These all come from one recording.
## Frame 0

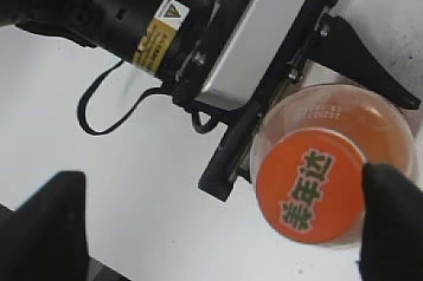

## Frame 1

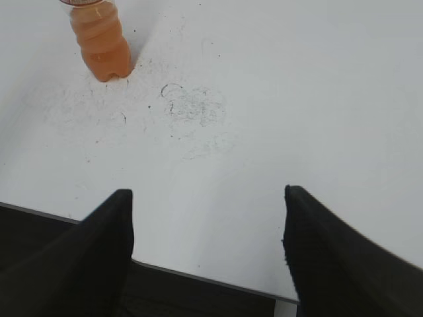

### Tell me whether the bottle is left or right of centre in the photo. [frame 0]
right

